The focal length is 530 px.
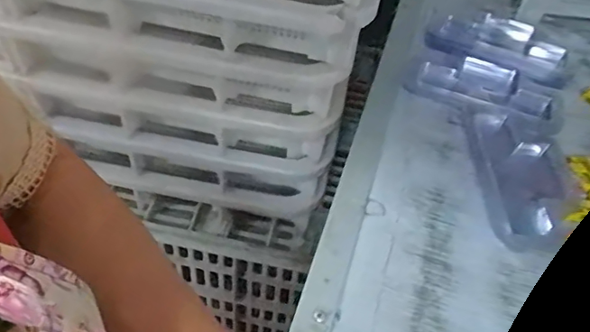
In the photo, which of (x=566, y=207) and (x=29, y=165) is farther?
(x=566, y=207)

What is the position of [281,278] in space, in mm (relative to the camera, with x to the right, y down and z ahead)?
(-18, 141, 664)

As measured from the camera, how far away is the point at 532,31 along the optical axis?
534 mm

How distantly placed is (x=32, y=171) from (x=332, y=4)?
9.78 inches

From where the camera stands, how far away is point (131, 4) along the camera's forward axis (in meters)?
0.47

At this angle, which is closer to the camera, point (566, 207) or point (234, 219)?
point (566, 207)

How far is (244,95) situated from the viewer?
1.719 feet

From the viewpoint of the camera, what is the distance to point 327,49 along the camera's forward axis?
1.453 ft

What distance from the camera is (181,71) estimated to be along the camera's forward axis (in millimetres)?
488

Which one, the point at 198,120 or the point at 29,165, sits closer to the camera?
the point at 29,165

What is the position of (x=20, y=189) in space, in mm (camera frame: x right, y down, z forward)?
(-157, 13, 302)

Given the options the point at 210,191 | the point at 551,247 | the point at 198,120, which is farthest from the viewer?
the point at 210,191

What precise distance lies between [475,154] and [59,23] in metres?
0.39

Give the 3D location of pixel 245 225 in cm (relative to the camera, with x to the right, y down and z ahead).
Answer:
(-6.1, 7.4, 65.8)

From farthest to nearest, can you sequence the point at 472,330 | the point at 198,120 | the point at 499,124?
1. the point at 198,120
2. the point at 499,124
3. the point at 472,330

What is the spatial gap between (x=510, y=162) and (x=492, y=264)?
0.10 m

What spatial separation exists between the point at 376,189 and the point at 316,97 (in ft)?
0.37

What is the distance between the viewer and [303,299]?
35.5cm

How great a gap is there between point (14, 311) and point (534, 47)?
499 millimetres

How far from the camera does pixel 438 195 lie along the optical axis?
1.374 ft

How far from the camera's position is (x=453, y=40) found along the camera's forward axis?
0.52 metres

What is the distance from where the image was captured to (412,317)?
0.35 m

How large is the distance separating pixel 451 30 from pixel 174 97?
283mm
